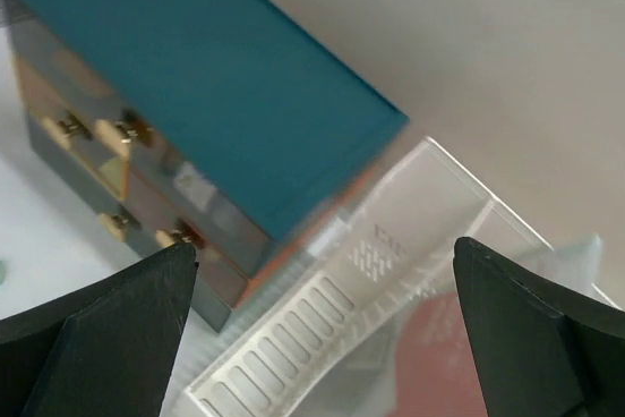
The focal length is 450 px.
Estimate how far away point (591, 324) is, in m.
0.074
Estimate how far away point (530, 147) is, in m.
0.479
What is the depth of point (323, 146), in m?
0.412
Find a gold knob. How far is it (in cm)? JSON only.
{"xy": [117, 224], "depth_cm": 48.0}
